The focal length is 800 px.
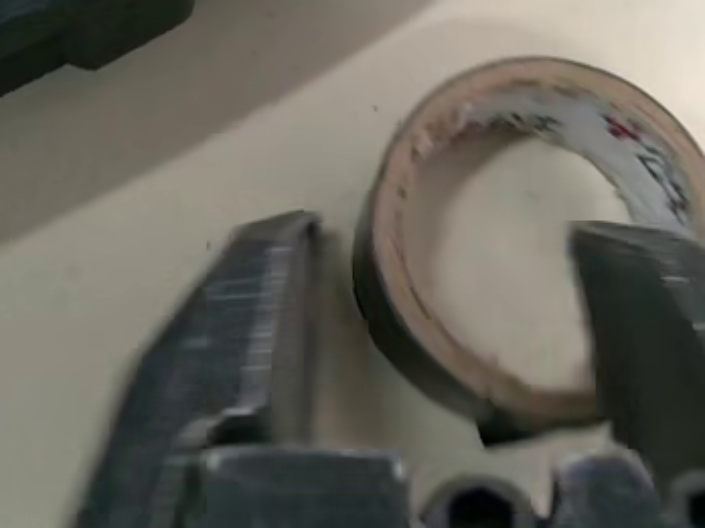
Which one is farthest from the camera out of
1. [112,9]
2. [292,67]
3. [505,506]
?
[292,67]

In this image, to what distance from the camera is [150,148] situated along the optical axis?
0.360ft

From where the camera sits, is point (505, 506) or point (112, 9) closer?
point (505, 506)

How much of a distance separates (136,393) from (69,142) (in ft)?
0.16

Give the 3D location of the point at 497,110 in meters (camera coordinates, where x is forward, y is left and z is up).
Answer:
(0.110, -0.020, 0.022)

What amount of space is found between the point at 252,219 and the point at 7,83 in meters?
0.04

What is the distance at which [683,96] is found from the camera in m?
0.12

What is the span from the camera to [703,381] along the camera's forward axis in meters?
0.07

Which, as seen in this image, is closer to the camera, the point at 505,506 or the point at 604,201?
the point at 505,506

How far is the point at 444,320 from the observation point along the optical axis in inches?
4.28

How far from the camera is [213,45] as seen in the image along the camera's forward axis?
0.375ft

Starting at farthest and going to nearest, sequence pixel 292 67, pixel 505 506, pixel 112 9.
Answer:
pixel 292 67
pixel 112 9
pixel 505 506

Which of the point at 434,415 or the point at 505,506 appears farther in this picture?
the point at 434,415

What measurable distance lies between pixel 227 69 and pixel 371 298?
3.9cm

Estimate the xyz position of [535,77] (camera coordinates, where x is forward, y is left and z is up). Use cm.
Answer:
(10.7, -2.5, 2.5)

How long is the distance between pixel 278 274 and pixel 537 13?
62 millimetres

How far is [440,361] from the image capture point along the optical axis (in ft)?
0.31

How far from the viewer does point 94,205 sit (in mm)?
107

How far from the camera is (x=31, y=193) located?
0.349ft

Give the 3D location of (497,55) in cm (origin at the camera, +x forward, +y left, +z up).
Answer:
(12.0, -2.2, 3.2)

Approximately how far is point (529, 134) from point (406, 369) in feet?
0.13

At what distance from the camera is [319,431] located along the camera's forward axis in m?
0.10

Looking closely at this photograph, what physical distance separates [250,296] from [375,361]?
0.091ft
